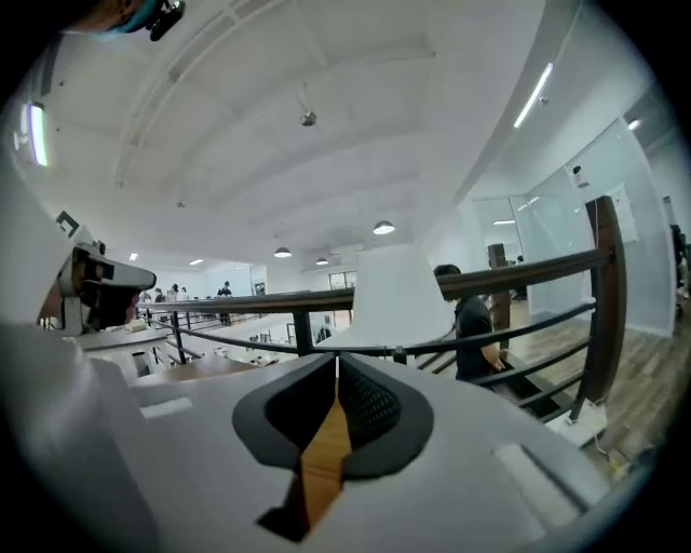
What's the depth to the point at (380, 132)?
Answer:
2389 mm.
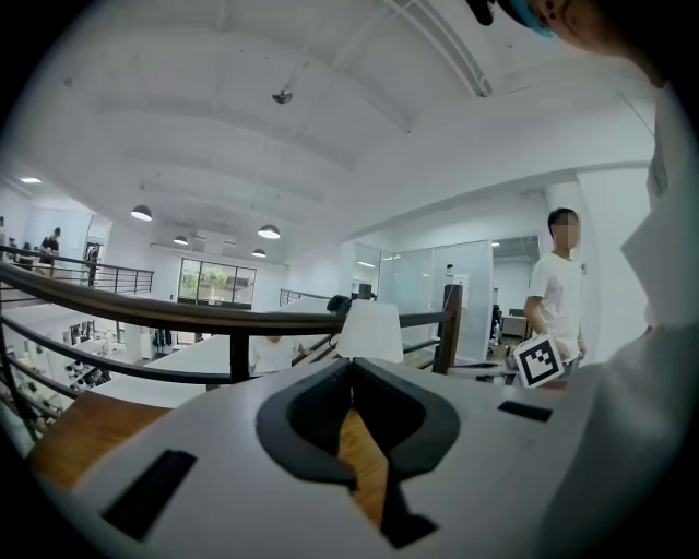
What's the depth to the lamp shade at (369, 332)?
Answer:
467 mm.
